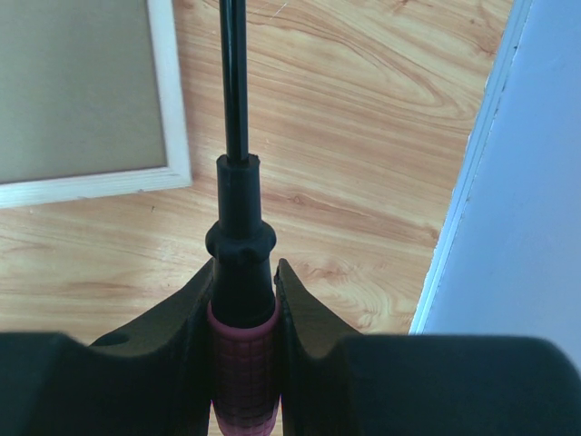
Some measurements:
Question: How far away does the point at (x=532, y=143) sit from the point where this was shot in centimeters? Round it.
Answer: 37

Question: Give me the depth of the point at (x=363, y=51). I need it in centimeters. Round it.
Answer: 31

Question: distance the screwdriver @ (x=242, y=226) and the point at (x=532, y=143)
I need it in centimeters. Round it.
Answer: 37

